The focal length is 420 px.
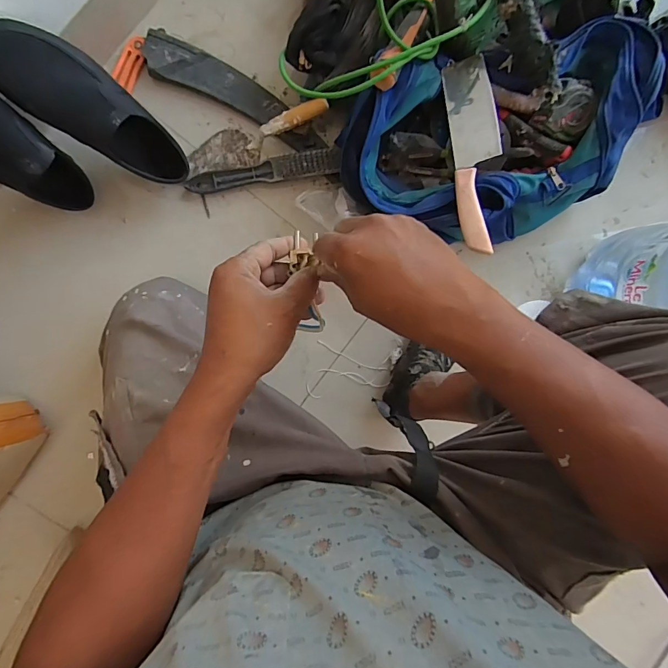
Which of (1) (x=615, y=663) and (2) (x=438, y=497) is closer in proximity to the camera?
(1) (x=615, y=663)

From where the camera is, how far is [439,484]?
39.5cm

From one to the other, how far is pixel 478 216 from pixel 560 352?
33.6cm

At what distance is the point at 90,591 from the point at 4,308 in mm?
549

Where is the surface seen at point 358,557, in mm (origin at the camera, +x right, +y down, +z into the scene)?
(16, 143, 284)

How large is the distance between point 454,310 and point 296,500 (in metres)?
0.205

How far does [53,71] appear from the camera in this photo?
17.62 inches

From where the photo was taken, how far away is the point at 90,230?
2.077 feet

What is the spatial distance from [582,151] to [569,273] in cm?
23.5

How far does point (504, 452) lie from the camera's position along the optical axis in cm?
38.6

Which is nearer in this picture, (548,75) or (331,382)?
(548,75)

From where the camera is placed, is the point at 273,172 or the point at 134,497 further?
the point at 273,172

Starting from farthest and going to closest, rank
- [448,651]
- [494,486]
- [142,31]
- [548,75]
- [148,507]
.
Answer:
1. [142,31]
2. [548,75]
3. [494,486]
4. [148,507]
5. [448,651]

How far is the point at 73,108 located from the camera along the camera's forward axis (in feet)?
1.567

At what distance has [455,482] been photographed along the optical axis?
1.308 feet

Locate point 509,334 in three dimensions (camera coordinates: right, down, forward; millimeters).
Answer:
(107, -1, 260)

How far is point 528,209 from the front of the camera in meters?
0.663

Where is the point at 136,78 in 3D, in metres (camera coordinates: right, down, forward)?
(-0.301, -0.392, 0.605)

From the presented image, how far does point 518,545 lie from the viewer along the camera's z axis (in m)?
0.367

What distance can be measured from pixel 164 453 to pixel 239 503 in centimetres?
14.1

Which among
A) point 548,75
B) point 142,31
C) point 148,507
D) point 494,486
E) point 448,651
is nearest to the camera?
point 448,651

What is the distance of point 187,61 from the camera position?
23.36 inches

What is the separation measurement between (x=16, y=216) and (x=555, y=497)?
76.9 centimetres
